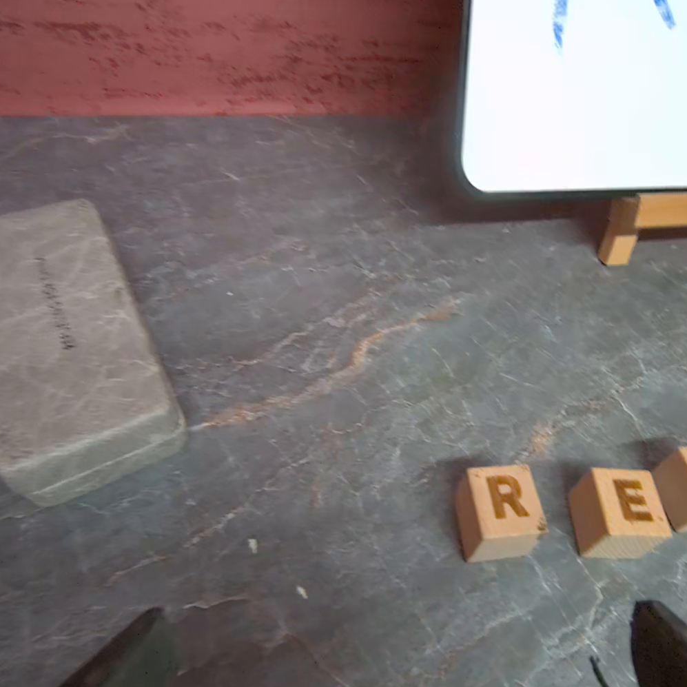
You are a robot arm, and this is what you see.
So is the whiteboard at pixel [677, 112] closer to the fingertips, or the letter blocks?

the letter blocks

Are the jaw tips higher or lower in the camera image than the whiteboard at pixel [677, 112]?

lower

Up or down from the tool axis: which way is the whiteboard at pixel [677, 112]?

up

